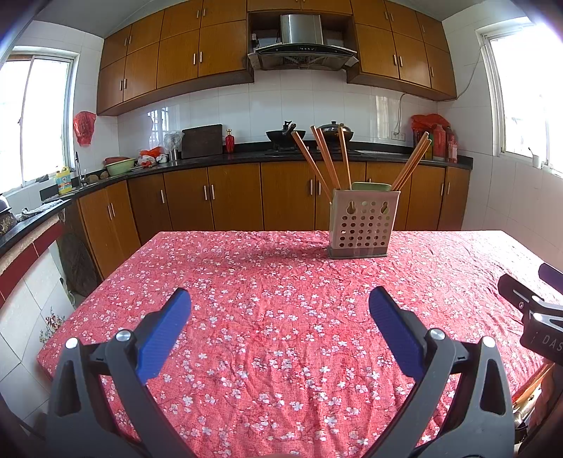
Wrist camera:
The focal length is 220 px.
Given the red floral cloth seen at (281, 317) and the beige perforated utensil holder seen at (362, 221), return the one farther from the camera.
the beige perforated utensil holder
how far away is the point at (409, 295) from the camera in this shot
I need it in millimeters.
299 millimeters
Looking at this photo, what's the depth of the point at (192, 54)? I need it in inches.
48.5 inches
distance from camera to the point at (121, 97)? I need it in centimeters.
132.5 centimeters
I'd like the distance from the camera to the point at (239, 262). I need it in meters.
0.424 meters
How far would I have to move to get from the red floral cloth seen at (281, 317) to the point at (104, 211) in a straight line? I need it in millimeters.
1580 millimeters
